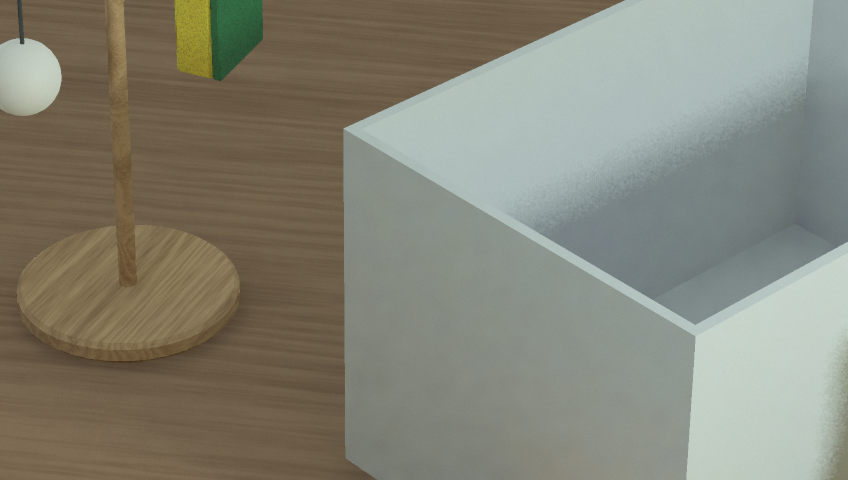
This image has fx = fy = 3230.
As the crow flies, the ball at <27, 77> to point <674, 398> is 1.4 feet.
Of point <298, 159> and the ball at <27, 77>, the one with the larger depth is point <298, 159>.
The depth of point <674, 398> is 5.2 feet.
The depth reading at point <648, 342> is 5.2 feet.
